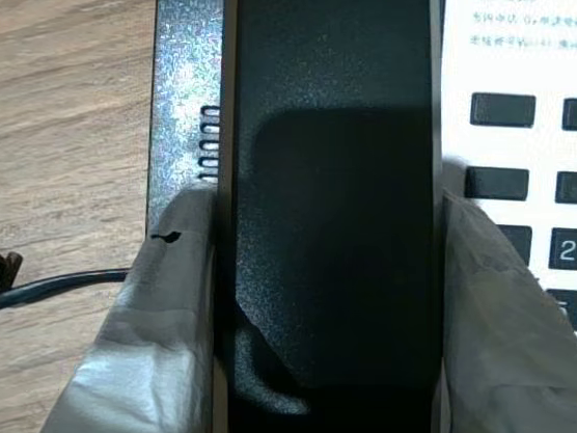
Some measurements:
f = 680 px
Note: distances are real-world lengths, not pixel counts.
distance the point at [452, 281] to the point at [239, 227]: 3.0 centimeters
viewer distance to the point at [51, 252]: 20.9 centimeters
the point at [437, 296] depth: 9.4 centimeters
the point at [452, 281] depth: 9.1 centimeters
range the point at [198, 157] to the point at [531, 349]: 7.7 centimeters
